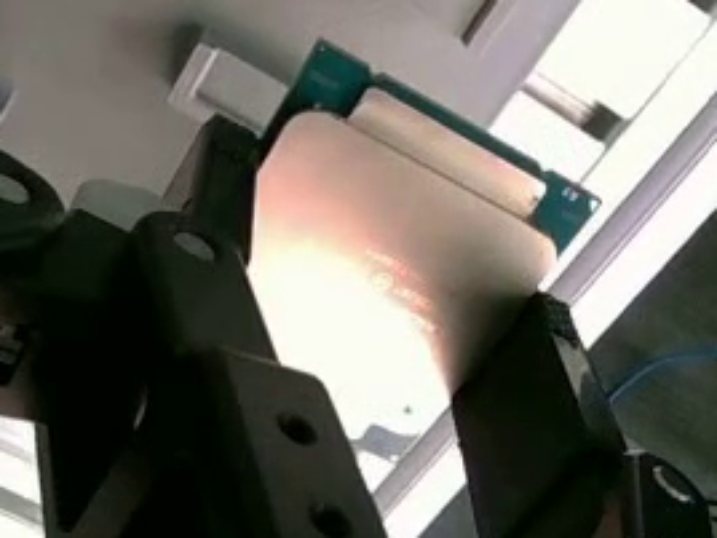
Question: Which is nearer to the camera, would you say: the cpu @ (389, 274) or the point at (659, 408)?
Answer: That would be the cpu @ (389, 274).

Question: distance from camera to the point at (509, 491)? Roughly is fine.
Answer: 14 centimeters from the camera.

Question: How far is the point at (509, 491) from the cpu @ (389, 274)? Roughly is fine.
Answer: Best guess: 3 centimeters.

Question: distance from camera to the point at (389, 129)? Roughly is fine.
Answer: Estimated at 15 centimeters.

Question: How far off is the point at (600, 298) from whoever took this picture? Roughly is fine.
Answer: Roughly 31 centimeters from the viewpoint.

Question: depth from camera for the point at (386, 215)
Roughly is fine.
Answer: I'd say 15 centimeters.

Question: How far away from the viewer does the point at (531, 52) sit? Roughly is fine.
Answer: The depth is 26 centimeters.

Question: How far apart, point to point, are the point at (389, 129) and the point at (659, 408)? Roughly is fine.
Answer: 129 centimeters or so.

